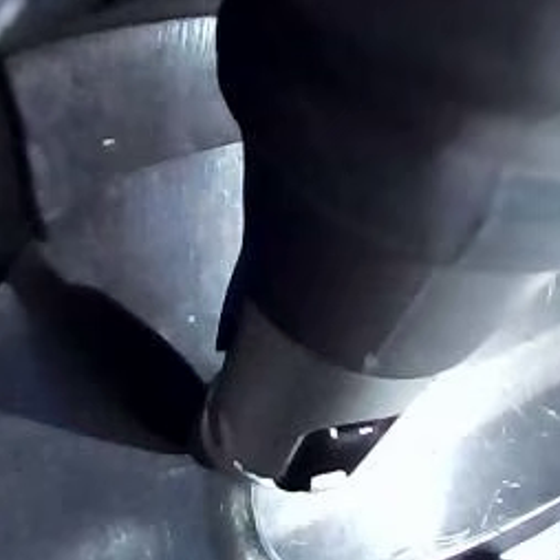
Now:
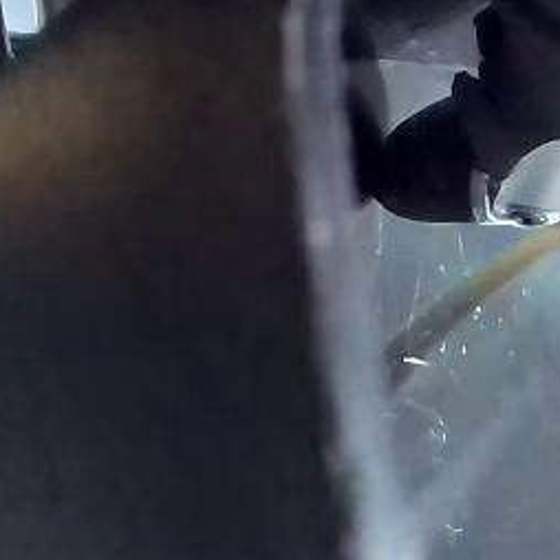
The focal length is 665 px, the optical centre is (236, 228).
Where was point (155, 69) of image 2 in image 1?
moved
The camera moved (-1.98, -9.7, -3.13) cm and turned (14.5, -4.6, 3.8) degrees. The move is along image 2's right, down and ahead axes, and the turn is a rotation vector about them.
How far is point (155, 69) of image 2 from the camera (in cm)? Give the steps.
Match in image 1: it moved, so can't triangulate
Depth by eye ≈ 6.7 cm
